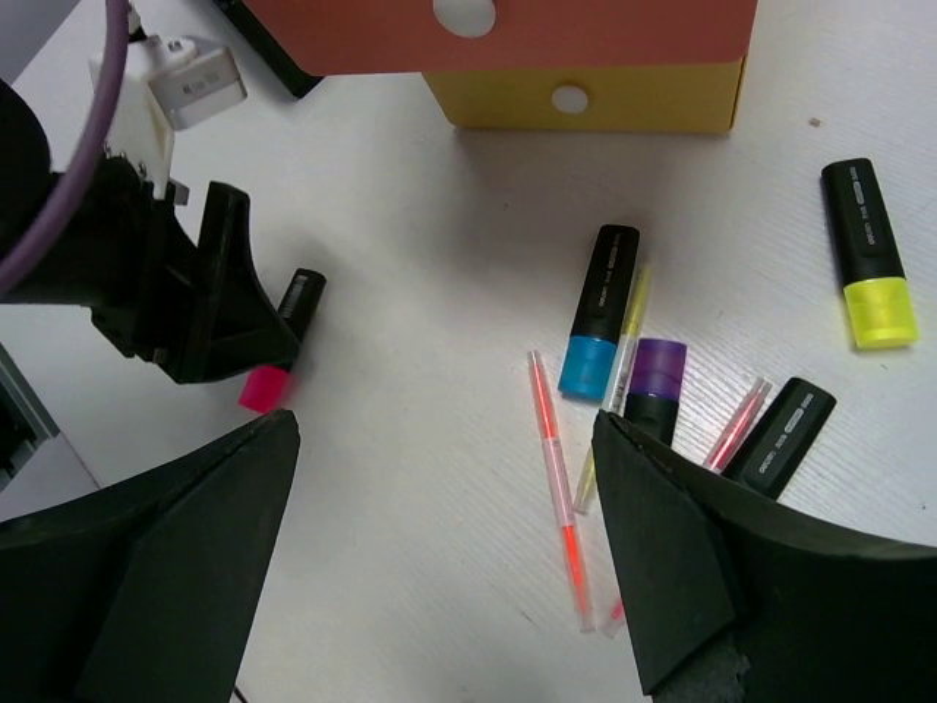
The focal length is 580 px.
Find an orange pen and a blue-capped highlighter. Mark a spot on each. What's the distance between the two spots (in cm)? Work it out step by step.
Orange pen: pixel (538, 380), depth ≈ 33.7 cm
Blue-capped highlighter: pixel (603, 300), depth ≈ 32.7 cm
Offset across the image ≈ 5.8 cm
Depth offset = 33.7 - 32.7 = 1.0 cm
Total distance = √(offset across the image² + depth offset²) = √(5.8² + 1.0²) = 5.9 cm
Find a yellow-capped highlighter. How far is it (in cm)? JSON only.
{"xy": [860, 227], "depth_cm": 29.5}
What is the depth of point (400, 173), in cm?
41.7
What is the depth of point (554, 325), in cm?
34.8
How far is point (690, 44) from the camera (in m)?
0.189
